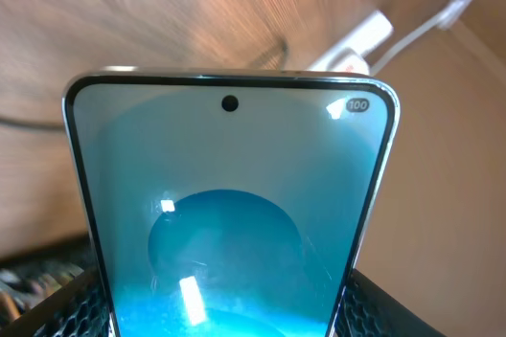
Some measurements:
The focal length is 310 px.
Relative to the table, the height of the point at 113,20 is 0.0 in.
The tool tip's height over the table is 5.7 in.
